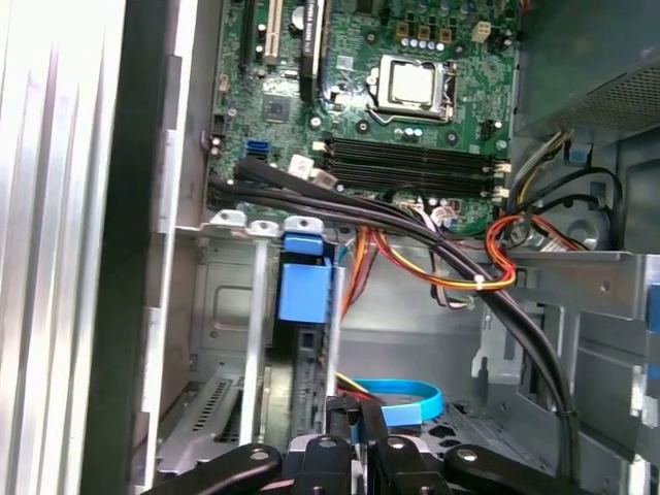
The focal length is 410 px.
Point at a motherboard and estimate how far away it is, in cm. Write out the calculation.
Position in the image: (363, 97)
Edges: (216, 90), (510, 118)
Size in pixels = √((510 − 216)² + (118 − 90)²) = 295 px
Real size ≈ 24.4 cm
Depth = focal length × real size / size in pixels = 410 × 24.4 / 295 = 33.9 cm
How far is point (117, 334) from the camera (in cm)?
16.4
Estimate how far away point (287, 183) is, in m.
0.258
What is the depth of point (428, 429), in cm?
30.3
